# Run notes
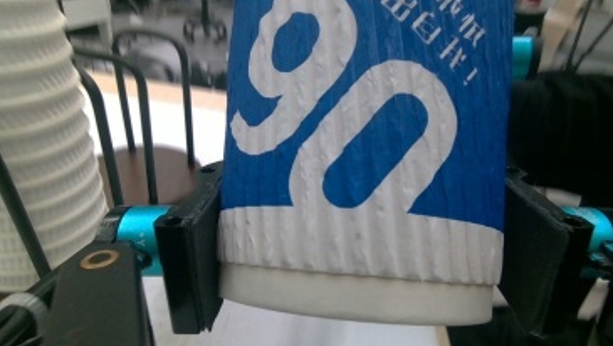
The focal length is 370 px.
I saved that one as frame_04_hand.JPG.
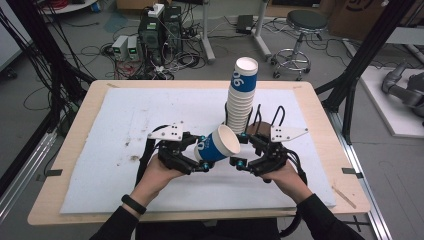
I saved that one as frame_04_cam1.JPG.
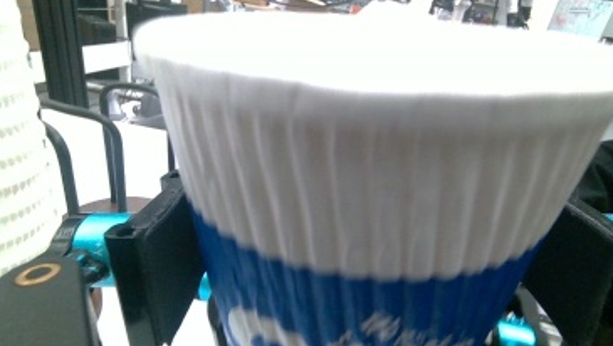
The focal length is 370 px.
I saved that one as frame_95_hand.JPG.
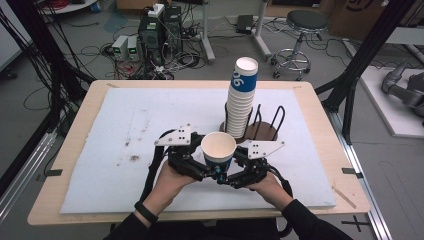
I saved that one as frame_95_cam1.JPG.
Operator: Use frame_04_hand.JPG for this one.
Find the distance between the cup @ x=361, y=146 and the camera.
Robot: ~2.8 inches
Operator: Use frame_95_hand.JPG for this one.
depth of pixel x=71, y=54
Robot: ~46.6 inches
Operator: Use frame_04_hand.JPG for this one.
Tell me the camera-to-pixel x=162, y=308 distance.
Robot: ~9.5 inches
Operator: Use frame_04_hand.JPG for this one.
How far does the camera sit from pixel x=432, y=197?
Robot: ~2.8 inches
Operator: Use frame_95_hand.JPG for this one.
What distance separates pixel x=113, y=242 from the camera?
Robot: ~2.7 inches
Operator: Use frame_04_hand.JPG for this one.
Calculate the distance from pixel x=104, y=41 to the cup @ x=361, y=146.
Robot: ~114.5 inches
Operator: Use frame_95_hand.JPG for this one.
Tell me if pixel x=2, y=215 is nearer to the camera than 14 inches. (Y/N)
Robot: Y
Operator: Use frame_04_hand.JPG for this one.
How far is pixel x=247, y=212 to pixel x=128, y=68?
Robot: ~8.5 inches
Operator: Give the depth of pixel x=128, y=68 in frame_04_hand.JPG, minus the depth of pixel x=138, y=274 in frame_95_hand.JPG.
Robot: 7.0 inches
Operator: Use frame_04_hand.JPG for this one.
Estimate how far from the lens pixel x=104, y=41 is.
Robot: ~98.1 inches
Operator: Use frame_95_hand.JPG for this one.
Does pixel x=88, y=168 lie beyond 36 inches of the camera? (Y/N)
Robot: N
